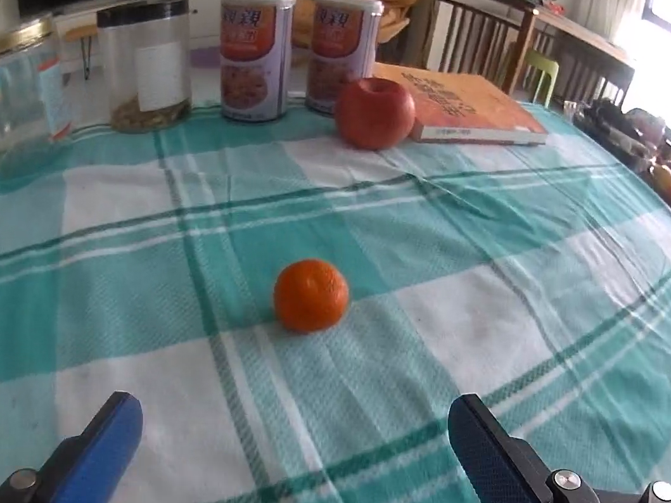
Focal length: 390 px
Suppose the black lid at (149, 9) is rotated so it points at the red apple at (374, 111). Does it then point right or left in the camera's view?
right
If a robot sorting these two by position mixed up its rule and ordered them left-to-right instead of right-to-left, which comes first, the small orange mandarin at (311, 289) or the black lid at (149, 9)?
the black lid
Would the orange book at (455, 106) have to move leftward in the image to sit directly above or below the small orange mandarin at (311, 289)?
yes
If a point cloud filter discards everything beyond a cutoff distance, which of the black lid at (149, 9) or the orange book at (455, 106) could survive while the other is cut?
the black lid
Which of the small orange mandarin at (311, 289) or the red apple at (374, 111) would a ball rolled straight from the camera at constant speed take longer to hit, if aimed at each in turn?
the red apple
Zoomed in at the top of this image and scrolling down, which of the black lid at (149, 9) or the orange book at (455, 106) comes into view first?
the black lid
